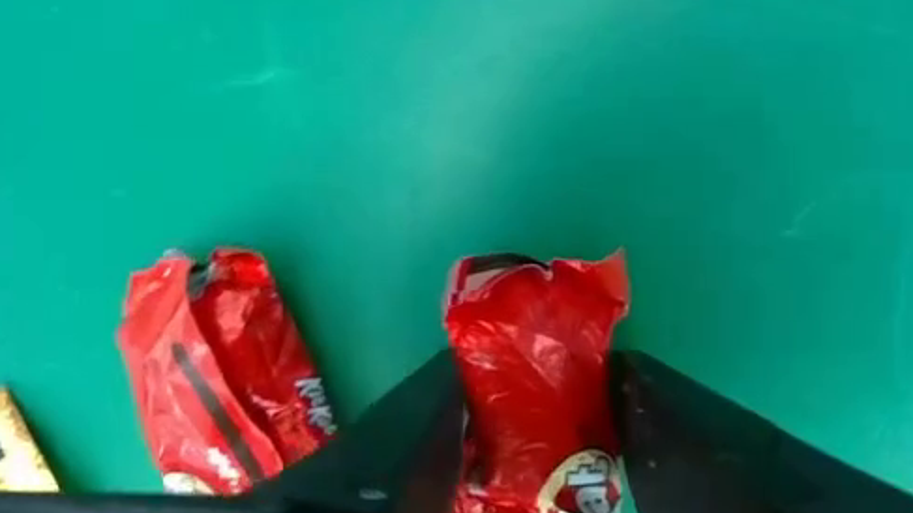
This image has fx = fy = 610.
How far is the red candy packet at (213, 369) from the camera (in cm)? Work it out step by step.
True span ≈ 2.8 cm
Opposite edges: (137, 404), (296, 332)
Span in pixels = √((296 − 137)² + (404 − 332)²) = 175 px
Depth = focal length × true span / span in pixels = 610 × 2.8 / 175 = 9.8 cm
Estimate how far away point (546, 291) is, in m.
0.085
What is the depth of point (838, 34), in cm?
8.9
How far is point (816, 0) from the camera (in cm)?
8.8
